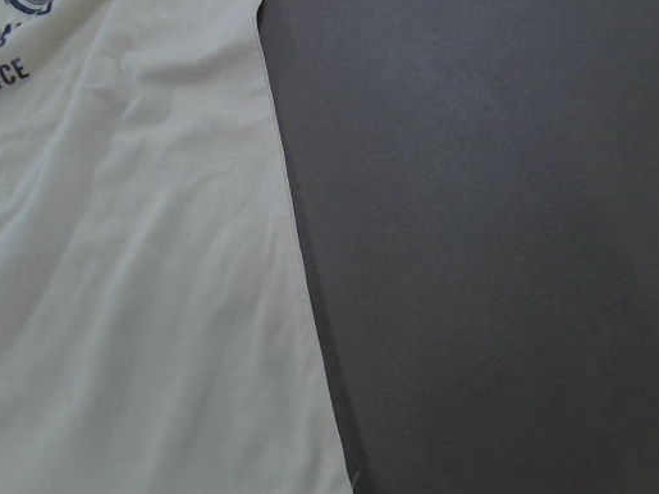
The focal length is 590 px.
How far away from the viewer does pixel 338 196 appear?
23.8 centimetres

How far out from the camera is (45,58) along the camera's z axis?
0.913ft

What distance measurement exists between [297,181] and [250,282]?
0.047 meters

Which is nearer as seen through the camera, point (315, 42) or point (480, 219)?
point (480, 219)

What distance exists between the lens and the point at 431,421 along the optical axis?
0.202 m

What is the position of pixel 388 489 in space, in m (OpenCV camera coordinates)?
(0.019, 0.079, 0.196)

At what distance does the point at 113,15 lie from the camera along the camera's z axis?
0.282m

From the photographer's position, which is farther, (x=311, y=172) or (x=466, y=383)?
(x=311, y=172)

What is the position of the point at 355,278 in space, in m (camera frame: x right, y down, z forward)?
(0.010, 0.012, 0.224)

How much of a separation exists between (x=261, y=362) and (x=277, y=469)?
3.6 cm

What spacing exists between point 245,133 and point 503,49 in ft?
0.381

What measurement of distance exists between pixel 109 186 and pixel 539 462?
195mm

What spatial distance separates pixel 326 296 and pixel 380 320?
22mm

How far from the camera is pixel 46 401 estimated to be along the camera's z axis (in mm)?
217

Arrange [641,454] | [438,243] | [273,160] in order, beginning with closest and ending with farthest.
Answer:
[641,454] < [438,243] < [273,160]

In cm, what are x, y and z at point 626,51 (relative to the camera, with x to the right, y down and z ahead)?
(12.2, -8.0, 24.6)

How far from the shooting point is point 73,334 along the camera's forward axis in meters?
0.226

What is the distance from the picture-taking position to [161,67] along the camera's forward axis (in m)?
0.269

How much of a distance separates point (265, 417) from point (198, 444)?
0.082ft

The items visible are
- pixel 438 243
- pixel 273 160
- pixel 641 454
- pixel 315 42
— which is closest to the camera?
pixel 641 454

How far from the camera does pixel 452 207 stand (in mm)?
230

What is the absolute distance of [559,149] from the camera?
9.20 inches

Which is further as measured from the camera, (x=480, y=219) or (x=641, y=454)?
(x=480, y=219)
